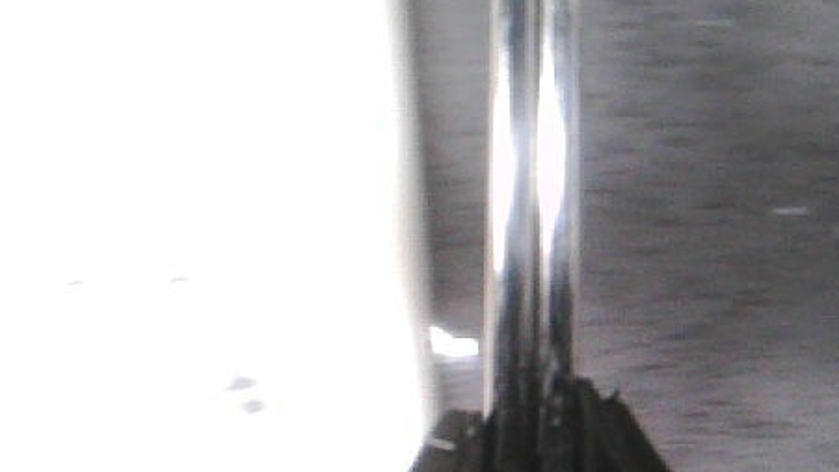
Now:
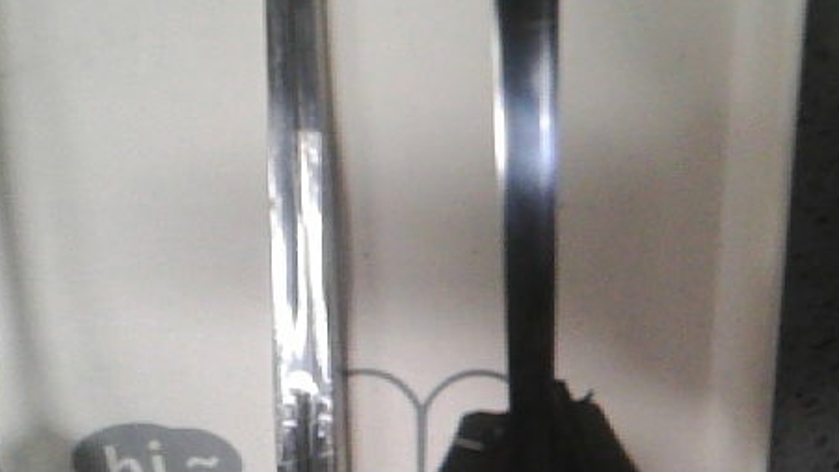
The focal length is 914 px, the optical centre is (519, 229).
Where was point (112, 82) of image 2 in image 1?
out of view
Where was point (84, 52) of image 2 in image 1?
out of view
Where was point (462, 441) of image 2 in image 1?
on the gripper
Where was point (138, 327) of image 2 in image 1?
out of view
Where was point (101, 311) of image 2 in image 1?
out of view
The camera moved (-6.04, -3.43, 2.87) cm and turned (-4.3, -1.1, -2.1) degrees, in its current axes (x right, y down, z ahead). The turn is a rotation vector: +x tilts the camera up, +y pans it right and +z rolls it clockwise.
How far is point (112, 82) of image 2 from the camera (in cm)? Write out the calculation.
In image 1: out of view, so can't triangulate
Depth by eye ≈ 16.2 cm
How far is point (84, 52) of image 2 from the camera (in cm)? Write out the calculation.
In image 1: out of view, so can't triangulate
Depth by eye ≈ 16.1 cm
